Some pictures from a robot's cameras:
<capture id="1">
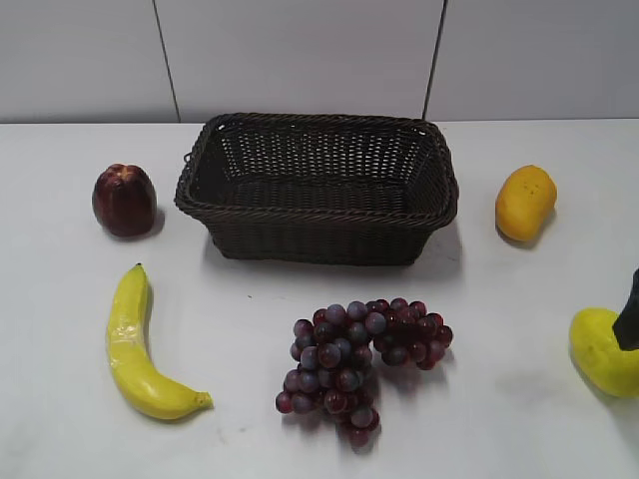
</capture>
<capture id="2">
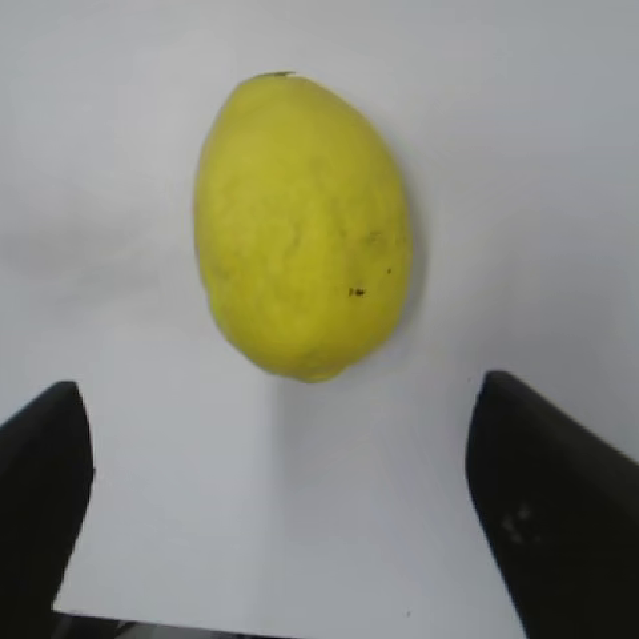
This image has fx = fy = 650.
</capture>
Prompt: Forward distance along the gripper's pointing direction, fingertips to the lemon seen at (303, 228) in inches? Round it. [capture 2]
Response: 2 in.

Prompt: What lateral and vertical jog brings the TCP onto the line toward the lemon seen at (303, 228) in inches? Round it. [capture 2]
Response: Right by 0 in, then up by 1 in.

